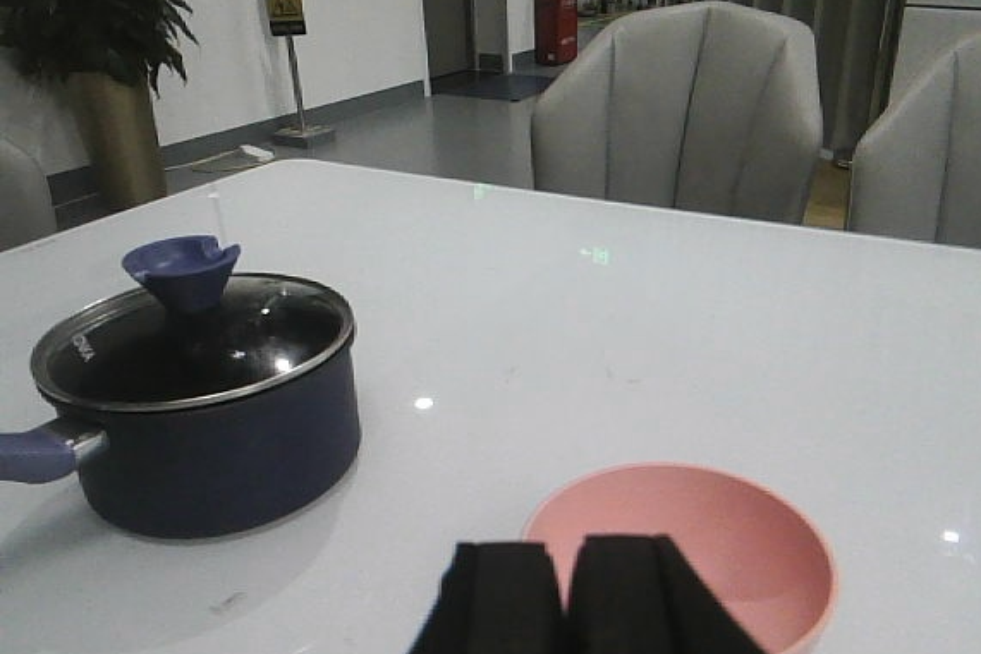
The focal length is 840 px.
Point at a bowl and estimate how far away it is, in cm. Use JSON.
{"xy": [746, 541], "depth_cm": 40.6}
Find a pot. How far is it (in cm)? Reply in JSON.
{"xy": [200, 387], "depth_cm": 43.0}
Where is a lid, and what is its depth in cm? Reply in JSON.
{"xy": [131, 352], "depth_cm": 44.8}
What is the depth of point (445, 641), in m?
0.09
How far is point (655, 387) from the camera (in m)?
0.61
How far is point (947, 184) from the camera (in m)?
1.21
